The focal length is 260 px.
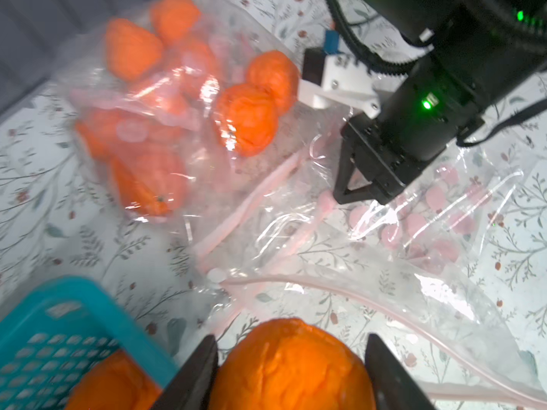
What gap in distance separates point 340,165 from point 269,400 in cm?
21.0

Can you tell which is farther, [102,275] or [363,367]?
[102,275]

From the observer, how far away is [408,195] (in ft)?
0.974

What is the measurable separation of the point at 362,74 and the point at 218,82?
168mm

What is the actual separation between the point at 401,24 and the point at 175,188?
222 millimetres

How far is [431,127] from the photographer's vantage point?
174 mm

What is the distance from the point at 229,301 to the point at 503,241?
0.308 metres

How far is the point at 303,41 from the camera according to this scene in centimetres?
38.3

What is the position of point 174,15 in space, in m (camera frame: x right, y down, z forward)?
(-0.119, -0.215, 0.317)

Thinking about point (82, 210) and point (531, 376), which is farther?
point (82, 210)

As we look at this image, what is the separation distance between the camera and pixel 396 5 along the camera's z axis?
14.7 cm

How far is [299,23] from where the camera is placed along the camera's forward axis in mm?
396

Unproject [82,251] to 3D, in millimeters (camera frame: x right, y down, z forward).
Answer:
(-209, 47, 299)

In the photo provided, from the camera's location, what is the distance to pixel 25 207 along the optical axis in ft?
1.050

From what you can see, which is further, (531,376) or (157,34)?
(157,34)

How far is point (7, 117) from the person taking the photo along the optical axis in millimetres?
367

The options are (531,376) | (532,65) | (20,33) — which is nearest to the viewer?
(532,65)

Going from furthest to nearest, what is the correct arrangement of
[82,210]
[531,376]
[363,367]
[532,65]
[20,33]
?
1. [20,33]
2. [82,210]
3. [531,376]
4. [532,65]
5. [363,367]

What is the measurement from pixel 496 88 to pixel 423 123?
4.2 centimetres

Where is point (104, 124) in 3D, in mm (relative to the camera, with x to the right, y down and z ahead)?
(-164, -74, 263)

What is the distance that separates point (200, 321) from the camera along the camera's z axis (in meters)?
0.268

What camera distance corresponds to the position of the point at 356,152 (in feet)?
0.701

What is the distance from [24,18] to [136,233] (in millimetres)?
308
